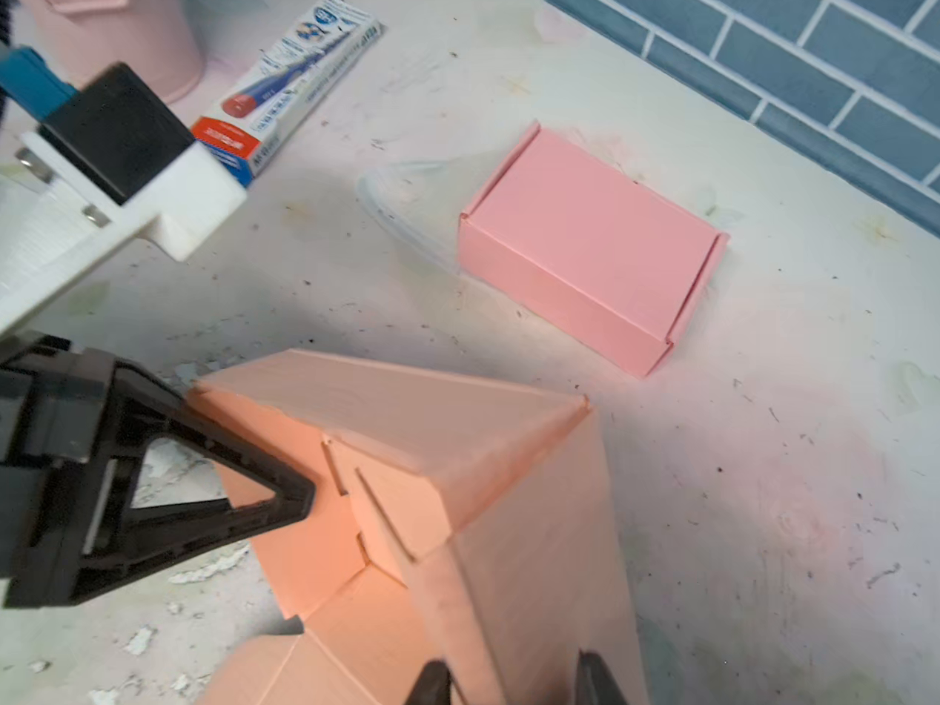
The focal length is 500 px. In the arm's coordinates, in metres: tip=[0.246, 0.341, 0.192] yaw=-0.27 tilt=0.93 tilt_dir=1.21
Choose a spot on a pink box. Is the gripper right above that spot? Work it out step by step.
Pink box: at (571, 237)
Where the gripper would land: (502, 683)
Offset right in the picture ≈ 0.062 m
Offset up in the picture ≈ 0.230 m
Picture right, in the arm's axes = (cos(yaw), sin(yaw)) = (cos(-0.27), sin(-0.27)) = (0.964, -0.267)
Picture up, in the arm's axes = (-sin(yaw), cos(yaw)) = (0.267, 0.964)
Move = offset right · picture right + offset up · picture up = 0.062 · (0.964, -0.267) + 0.230 · (0.267, 0.964) = (0.121, 0.205) m
Target = tip + move = (0.246, 0.341) + (0.121, 0.205) = (0.367, 0.546) m
Length of the move = √(0.121² + 0.205²) = 0.238 m
Lined up (within 0.02 m)? 0.238 ≥ 0.02, so no
